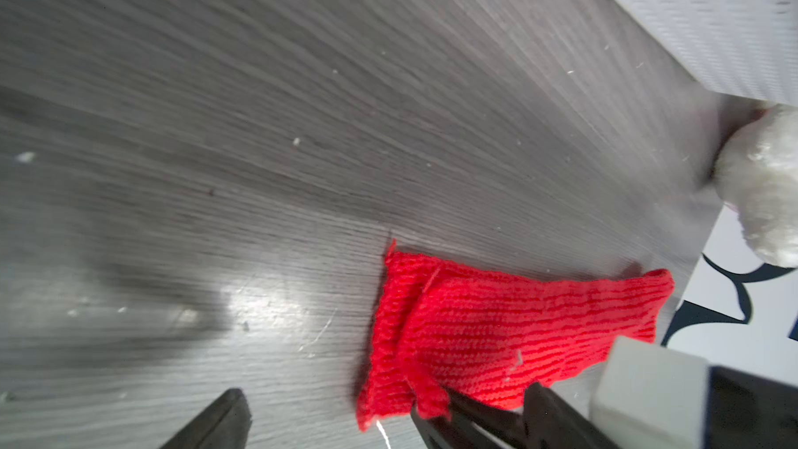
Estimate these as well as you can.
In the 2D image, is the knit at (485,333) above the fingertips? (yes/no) Yes.
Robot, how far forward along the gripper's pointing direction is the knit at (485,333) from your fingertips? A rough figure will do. 3 in.
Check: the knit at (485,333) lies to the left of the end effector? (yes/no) No.
